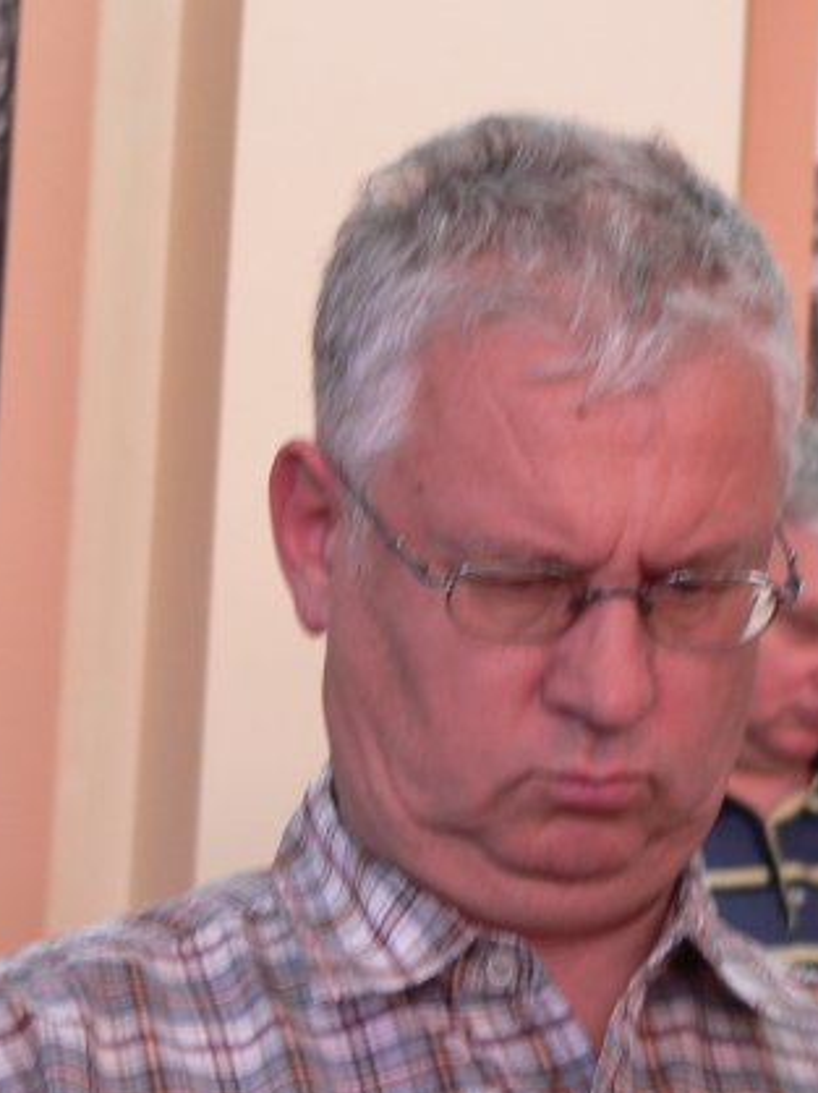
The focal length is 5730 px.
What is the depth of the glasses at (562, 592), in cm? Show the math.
Edge pixels: (375, 529), (803, 586)
Physical span ≈ 15.7 cm
Apparent span = √((803 − 375)² + (586 − 529)²) = 432 px
Depth = focal length × physical span ÷ apparent span = 5730 × 15.7 ÷ 432 = 208.2 cm
